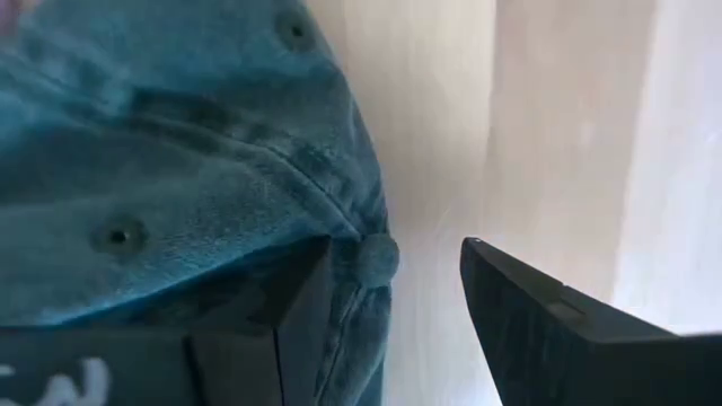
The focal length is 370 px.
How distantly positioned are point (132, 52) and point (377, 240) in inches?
3.05

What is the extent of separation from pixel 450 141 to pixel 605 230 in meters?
0.064

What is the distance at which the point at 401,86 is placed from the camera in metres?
0.119

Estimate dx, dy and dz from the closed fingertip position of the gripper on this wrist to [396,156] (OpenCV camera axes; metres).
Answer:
(0.002, -0.034, 0.015)

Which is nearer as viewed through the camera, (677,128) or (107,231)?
(107,231)

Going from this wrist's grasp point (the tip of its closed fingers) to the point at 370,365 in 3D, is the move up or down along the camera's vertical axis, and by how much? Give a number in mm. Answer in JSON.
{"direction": "down", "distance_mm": 34}

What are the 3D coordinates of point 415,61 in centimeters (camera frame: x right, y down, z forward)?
(1.8, -4.5, 11.7)

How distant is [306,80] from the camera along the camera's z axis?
0.317 ft

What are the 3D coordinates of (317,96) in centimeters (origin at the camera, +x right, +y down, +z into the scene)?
(-1.1, -2.8, 9.7)

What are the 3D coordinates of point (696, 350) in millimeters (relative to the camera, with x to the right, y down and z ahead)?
(38, 17, 40)

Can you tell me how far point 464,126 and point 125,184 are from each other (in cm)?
9.8

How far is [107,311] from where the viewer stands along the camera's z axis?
0.242 feet

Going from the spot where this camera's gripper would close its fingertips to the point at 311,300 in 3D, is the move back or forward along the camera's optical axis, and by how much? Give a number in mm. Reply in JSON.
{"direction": "back", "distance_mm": 23}

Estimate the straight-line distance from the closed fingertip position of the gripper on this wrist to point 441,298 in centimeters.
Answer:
3.7

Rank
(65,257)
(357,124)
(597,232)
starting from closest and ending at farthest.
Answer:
(65,257) → (357,124) → (597,232)

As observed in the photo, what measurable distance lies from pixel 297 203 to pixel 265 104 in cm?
2.7

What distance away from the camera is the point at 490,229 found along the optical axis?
0.129 meters

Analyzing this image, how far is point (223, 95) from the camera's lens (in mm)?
91

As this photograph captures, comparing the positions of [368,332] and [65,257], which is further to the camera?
[368,332]

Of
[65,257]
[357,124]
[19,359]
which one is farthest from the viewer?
[357,124]

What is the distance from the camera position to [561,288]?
0.245ft

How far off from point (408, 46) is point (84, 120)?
91 millimetres

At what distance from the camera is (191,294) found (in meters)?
0.081

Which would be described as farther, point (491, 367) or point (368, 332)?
point (368, 332)

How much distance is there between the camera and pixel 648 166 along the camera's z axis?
121mm

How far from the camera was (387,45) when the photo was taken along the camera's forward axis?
11.6cm
